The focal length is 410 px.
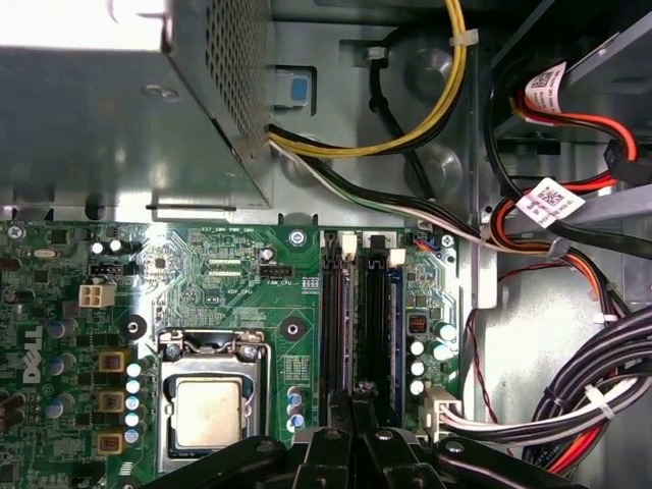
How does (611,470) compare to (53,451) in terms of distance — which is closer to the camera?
(53,451)

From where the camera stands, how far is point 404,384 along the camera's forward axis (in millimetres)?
184

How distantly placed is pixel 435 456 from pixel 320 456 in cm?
2.8

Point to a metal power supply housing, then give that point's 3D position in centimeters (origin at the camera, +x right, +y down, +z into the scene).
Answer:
(133, 113), at (-3.6, -2.6, 7.6)

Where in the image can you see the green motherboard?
(225, 276)

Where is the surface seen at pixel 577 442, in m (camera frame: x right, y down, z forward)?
(0.091, 0.070, 0.144)

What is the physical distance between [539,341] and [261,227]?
0.518 feet

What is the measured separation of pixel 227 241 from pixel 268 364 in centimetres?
6.1

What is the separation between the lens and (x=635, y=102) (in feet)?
0.514

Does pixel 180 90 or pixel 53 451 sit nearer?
pixel 180 90

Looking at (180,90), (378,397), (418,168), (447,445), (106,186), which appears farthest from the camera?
(418,168)

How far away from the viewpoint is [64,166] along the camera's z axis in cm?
12.0

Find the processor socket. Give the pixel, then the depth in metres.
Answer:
(209,409), 0.184 metres

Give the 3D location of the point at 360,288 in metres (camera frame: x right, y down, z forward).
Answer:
(0.016, 0.018, 0.188)

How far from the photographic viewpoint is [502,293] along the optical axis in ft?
0.699

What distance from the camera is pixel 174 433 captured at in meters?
0.184

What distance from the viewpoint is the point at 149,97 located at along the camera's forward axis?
0.068 meters

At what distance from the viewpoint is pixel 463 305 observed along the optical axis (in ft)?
0.670

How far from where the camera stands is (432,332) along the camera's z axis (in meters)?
0.190

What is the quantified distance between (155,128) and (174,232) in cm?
11.5
